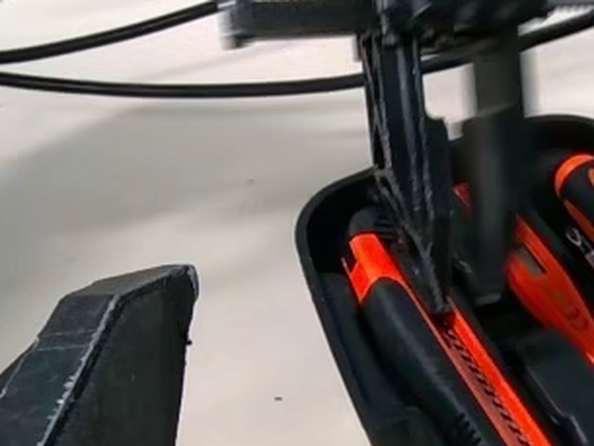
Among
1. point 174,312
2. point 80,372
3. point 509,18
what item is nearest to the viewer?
point 80,372

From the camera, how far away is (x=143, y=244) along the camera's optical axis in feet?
1.039

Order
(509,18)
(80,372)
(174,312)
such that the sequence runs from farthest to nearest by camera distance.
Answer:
(509,18)
(174,312)
(80,372)

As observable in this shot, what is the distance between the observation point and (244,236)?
313 mm

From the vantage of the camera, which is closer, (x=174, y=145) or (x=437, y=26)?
(x=437, y=26)

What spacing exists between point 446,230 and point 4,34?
1.017 feet

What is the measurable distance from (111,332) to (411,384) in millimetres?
170

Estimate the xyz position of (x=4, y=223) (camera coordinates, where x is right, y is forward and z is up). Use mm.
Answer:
(-120, 335, -1)

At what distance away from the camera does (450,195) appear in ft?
0.756

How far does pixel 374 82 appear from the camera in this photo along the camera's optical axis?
23.4 centimetres

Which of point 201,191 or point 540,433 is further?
point 201,191

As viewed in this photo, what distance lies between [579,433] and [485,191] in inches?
2.95

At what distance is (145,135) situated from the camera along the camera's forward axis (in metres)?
0.366

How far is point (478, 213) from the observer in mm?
228

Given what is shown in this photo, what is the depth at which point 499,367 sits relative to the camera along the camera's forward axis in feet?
0.747

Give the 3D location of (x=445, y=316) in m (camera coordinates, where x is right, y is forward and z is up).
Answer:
(0.048, 0.244, -0.030)

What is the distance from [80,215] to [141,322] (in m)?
0.264

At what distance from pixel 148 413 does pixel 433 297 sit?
0.172m

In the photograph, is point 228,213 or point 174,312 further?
point 228,213

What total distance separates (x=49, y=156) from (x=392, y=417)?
0.215 m

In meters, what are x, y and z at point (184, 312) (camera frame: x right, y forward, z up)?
(-0.014, 0.098, -0.011)

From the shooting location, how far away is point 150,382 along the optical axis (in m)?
0.083

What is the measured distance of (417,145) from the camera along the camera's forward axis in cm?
22.6
